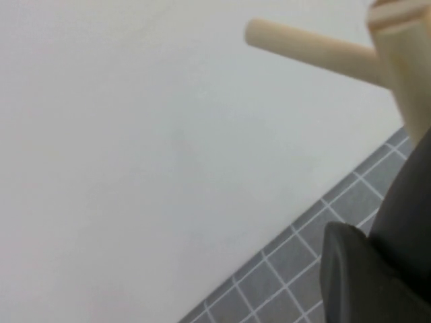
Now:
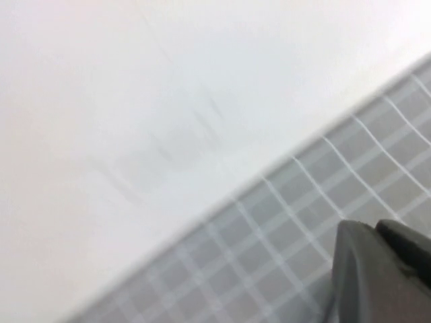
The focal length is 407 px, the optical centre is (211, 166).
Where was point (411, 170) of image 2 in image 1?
out of view
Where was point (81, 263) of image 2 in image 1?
[315, 145]
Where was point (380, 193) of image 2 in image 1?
out of view
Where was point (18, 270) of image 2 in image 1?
[258, 148]
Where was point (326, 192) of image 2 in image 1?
out of view
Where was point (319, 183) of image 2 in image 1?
out of view
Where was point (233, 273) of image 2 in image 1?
out of view
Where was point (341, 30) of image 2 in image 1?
out of view
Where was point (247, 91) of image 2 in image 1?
out of view
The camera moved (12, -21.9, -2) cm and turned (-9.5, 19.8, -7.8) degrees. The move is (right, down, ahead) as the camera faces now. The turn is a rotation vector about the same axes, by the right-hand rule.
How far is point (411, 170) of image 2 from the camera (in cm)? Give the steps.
Match in image 1: out of view, so can't triangulate
Depth ≈ 49.9 cm
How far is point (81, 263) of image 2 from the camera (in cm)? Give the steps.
Match in image 1: (315, 145)
Lens distortion: small
With the camera's turn undone = (315, 145) rotated by (9.5, -19.8, 7.8) degrees = (179, 82)
Disparity in y = 82 - 263 = -181 px
Pixels from centre = 82 - 166 = -84 px
Depth = (focal length * move down - pixels from centre * move ahead) / disparity = (407 * (-21.9) - (-84) * (-2)) / (-181) = (-8913.3 - 168) / (-181) = -9081.3 / (-181) = 50.2 cm
